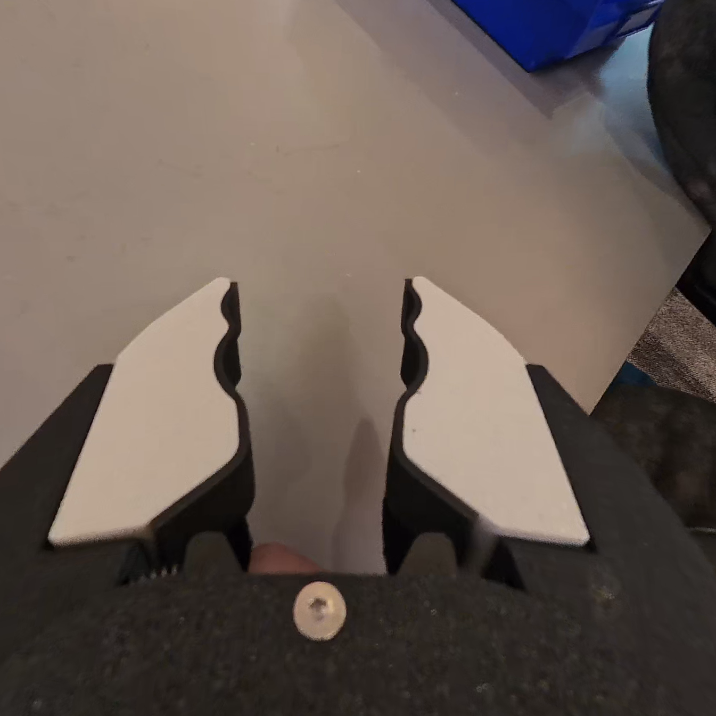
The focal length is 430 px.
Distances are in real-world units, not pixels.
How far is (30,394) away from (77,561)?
125mm

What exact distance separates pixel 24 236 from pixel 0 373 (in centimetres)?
6.1

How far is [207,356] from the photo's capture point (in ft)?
0.300

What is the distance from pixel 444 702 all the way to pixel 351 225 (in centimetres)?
20.7

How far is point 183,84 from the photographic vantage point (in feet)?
0.724

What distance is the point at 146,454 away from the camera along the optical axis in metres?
0.071

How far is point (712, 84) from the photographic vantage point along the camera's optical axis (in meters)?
0.290

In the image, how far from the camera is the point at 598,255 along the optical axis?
279 millimetres

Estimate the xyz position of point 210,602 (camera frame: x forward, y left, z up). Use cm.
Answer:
(5.2, 1.8, -2.8)

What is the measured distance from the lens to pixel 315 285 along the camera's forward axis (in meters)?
0.205

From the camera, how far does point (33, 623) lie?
5.2cm

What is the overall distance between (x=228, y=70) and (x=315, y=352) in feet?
0.609

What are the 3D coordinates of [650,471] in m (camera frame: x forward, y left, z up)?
(0.311, -0.191, -0.071)

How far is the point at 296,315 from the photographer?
0.645ft

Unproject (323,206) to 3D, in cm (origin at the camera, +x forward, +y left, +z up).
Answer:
(22.3, 2.0, 8.4)

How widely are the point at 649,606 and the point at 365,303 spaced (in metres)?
0.166

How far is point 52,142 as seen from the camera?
0.184 meters
